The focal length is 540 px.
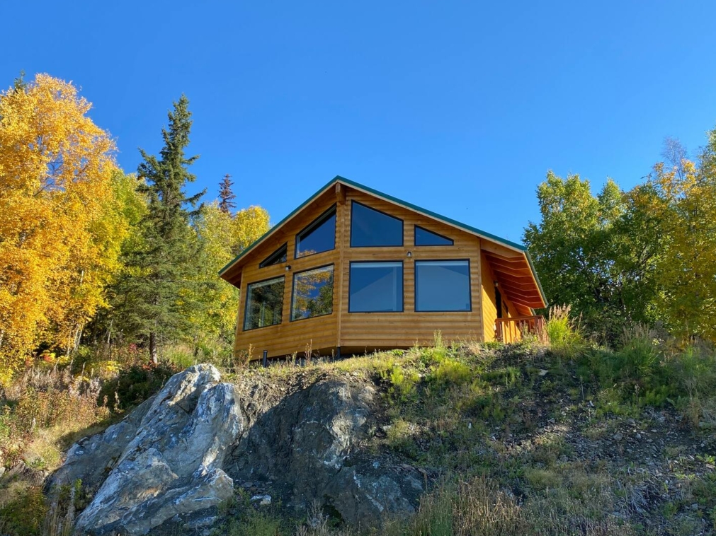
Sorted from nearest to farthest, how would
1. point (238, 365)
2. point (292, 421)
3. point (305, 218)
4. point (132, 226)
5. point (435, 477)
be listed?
point (435, 477), point (292, 421), point (238, 365), point (305, 218), point (132, 226)

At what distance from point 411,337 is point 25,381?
33.0 ft

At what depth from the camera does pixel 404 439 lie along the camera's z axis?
863 cm

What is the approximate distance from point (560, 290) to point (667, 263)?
6206mm

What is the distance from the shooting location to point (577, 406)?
9.19 m

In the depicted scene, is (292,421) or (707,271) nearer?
(292,421)

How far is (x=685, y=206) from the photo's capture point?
20402mm

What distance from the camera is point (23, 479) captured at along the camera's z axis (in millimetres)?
9766

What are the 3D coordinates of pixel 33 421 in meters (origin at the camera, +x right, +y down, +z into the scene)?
(-6.82, 3.24, 11.27)

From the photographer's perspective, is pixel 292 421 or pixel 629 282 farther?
pixel 629 282

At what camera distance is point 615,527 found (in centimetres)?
587

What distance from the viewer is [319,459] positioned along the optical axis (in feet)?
28.0

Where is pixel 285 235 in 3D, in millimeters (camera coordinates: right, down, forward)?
(-2209, -997, 16259)

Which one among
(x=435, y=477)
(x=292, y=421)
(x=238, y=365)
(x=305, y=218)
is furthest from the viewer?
(x=305, y=218)

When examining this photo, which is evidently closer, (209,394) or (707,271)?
(209,394)

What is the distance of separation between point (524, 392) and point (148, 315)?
1418 cm

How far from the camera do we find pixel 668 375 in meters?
9.73

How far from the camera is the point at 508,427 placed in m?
8.76

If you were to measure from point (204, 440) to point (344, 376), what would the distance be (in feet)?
9.20

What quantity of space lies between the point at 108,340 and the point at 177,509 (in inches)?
567

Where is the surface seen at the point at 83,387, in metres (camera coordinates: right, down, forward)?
(-7.03, 3.06, 13.76)

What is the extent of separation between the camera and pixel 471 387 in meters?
9.94

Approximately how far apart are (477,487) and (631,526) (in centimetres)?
175
